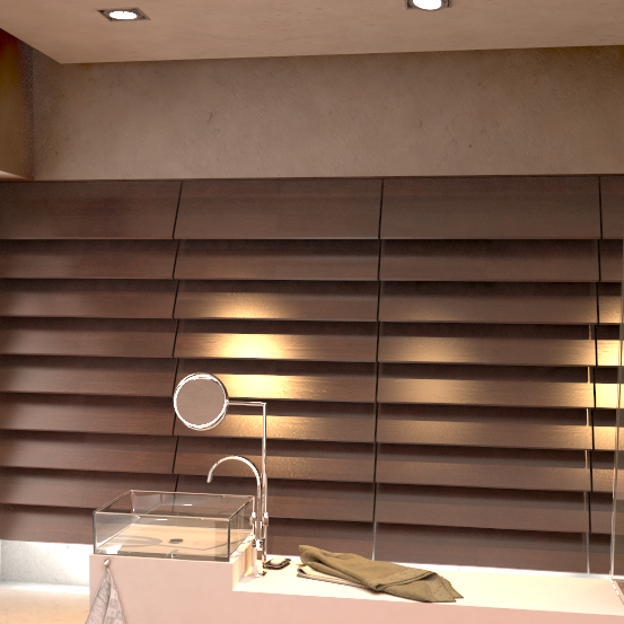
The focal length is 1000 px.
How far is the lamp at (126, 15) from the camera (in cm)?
380.4
